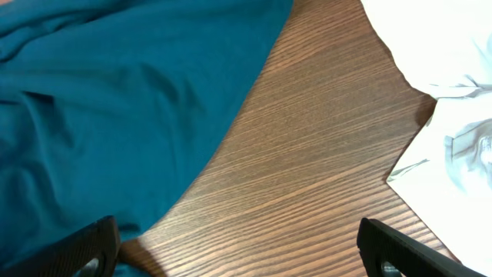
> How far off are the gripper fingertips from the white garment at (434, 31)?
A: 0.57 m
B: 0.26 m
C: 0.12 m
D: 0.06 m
B: 0.26 m
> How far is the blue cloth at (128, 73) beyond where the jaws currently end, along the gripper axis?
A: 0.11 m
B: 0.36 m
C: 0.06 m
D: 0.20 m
D: 0.20 m
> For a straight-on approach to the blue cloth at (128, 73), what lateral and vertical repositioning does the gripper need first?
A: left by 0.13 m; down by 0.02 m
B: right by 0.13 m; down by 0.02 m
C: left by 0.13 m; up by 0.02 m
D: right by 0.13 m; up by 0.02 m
C: left by 0.13 m; up by 0.02 m
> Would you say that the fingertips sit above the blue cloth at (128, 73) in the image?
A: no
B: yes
A: no
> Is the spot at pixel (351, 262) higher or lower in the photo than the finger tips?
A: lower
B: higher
A: lower
